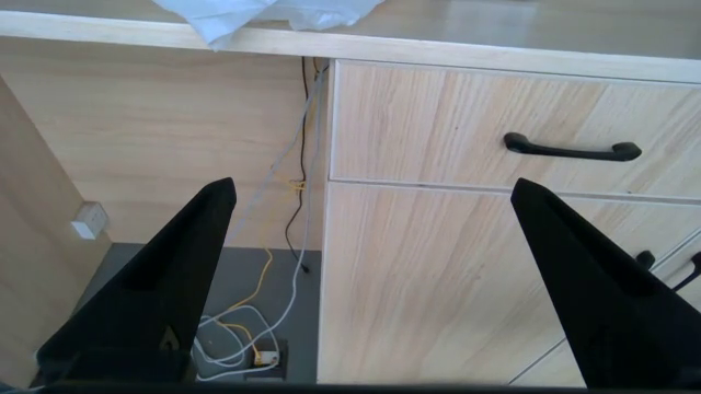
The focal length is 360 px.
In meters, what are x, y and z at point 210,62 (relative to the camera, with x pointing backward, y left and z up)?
(-0.708, 0.280, 0.289)

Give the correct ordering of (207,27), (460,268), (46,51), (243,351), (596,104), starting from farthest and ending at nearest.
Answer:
(243,351), (46,51), (460,268), (596,104), (207,27)

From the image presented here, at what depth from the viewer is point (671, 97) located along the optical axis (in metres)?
0.263

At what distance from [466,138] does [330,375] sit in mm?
583

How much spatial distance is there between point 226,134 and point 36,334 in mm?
665

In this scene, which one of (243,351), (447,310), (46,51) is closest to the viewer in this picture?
(447,310)

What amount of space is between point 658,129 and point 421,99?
0.617 feet

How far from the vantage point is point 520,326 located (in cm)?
52.8

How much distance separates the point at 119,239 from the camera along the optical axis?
1108mm

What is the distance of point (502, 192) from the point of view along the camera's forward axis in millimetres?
333

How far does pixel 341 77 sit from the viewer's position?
0.830 feet

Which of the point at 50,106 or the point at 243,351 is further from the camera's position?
the point at 243,351

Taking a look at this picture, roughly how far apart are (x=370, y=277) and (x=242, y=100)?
1.703ft

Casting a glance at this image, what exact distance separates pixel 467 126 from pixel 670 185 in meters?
0.203

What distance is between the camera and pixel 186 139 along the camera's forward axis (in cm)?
84.1

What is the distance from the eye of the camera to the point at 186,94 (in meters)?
0.758

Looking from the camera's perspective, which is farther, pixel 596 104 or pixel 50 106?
pixel 50 106

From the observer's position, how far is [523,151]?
0.284 metres

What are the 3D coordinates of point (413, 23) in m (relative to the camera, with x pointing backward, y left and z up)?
(-0.244, -0.040, 0.126)

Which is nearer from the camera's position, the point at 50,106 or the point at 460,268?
the point at 460,268

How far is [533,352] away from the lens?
59.1 centimetres

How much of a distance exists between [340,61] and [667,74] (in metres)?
0.224

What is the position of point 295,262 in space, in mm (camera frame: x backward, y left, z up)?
(-1094, 175, -159)
